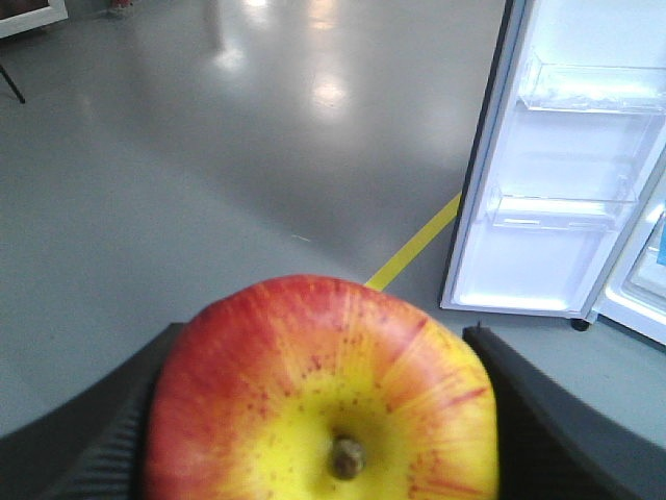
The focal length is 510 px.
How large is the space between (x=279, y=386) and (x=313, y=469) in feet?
0.050

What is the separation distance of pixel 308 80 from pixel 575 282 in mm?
1749

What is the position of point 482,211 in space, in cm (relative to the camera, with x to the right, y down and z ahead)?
(33.7, -4.7, 114.9)

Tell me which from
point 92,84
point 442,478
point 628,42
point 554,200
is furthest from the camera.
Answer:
point 92,84

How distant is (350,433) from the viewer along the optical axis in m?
0.091

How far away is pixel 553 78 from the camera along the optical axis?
2.977 feet

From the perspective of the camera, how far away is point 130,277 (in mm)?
1563

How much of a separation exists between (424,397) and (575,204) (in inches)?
46.23

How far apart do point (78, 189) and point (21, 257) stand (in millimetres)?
365

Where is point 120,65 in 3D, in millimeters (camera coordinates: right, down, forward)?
(-1105, -881, 2712)

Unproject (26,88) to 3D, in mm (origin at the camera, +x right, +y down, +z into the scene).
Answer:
(-1469, -700, 2499)

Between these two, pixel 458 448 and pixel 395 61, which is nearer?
pixel 458 448

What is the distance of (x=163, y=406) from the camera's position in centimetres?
8.7

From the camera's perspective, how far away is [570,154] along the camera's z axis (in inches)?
41.76

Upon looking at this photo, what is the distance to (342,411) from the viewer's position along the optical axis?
0.090 metres

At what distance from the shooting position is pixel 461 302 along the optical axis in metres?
1.363

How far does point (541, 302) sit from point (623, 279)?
0.222m

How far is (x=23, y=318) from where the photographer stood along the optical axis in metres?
1.446

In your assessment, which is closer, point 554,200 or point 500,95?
point 500,95

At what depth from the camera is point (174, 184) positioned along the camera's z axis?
1920 mm

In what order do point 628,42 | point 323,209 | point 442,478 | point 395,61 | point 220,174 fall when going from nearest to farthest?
point 442,478 < point 628,42 < point 323,209 < point 220,174 < point 395,61

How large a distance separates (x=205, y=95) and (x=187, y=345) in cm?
253.6

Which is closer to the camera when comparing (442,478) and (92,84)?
(442,478)
